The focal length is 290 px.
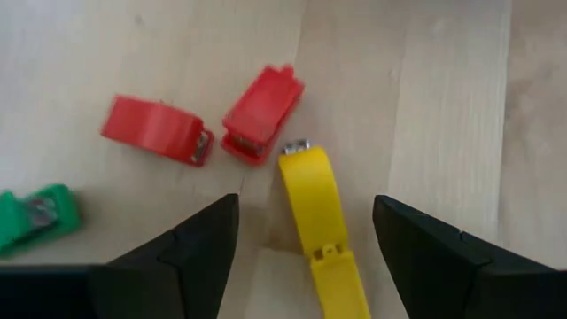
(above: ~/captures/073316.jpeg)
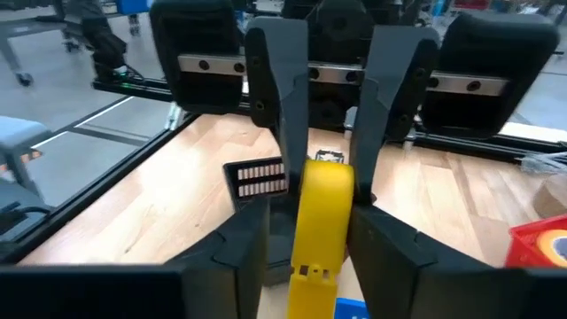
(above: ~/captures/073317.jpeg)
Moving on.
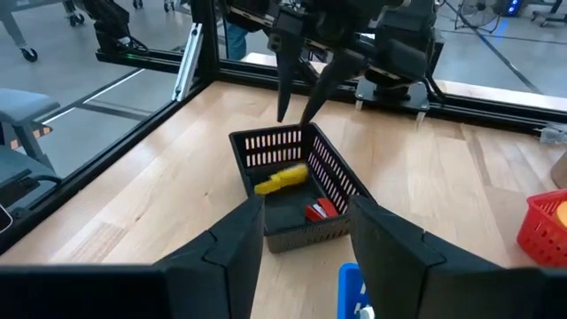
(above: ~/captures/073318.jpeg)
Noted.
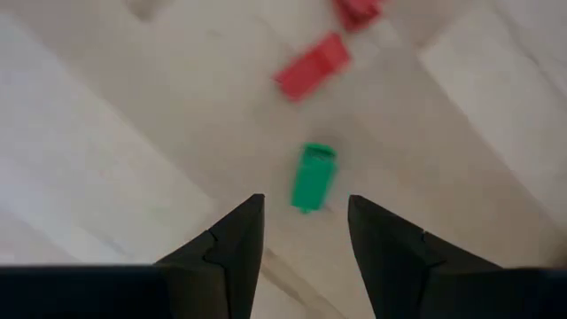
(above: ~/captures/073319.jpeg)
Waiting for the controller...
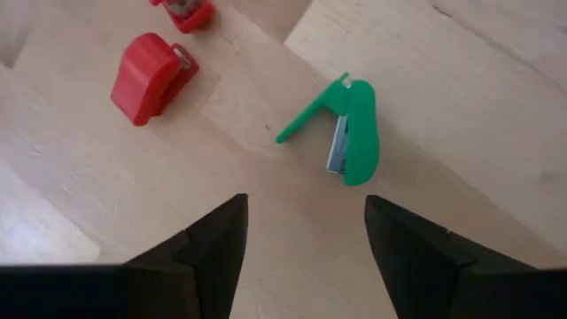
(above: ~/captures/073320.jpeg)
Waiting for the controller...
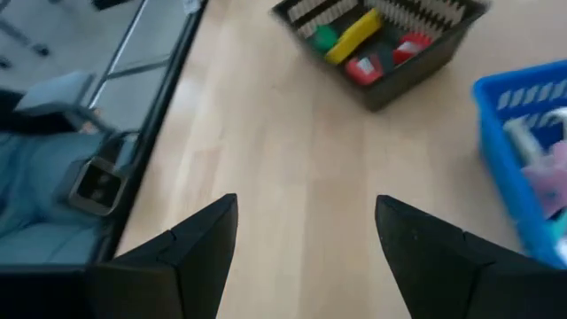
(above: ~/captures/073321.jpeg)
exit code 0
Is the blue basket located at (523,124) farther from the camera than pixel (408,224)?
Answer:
Yes.
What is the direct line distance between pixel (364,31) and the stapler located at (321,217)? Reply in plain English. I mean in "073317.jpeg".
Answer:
As the crow flies, pixel (364,31) to the stapler located at (321,217) is 9.1 centimetres.
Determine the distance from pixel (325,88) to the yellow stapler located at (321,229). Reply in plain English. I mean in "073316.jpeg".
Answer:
The distance of pixel (325,88) from the yellow stapler located at (321,229) is about 5.8 centimetres.
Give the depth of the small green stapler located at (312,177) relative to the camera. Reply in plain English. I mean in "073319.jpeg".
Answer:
The camera sees the small green stapler located at (312,177) at a depth of 15.3 centimetres.
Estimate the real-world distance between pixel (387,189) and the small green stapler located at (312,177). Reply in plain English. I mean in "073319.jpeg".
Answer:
As the crow flies, pixel (387,189) to the small green stapler located at (312,177) is 4.7 centimetres.
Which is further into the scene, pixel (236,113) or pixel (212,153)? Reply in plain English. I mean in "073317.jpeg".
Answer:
Of pixel (236,113) and pixel (212,153), the one sitting further away is pixel (236,113).
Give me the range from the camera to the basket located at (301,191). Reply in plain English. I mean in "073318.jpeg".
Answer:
From the lens, the basket located at (301,191) is about 34.1 centimetres away.
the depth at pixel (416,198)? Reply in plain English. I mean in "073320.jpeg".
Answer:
The z-distance from the camera to pixel (416,198) is 11.3 centimetres.
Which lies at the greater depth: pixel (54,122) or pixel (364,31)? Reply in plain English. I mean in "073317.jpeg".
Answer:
Comparing pixel (364,31) and pixel (54,122), the more distant object is pixel (54,122).
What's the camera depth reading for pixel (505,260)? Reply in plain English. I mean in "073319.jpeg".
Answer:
The range from the camera to pixel (505,260) is 17.5 centimetres.
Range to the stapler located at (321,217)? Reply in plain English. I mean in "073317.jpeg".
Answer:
In camera coordinates, the stapler located at (321,217) has a depth of 9.6 centimetres.
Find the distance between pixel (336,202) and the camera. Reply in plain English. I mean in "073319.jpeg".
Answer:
Pixel (336,202) has a depth from the camera of 16.7 centimetres.
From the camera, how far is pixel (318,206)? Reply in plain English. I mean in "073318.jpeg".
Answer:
Pixel (318,206) lies at roughly 31.0 centimetres from the camera.
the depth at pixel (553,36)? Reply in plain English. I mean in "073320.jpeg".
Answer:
The depth of pixel (553,36) is 9.8 centimetres.
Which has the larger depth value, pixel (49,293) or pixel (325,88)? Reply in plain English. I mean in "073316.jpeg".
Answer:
Of pixel (49,293) and pixel (325,88), the more remote from the camera is pixel (325,88).
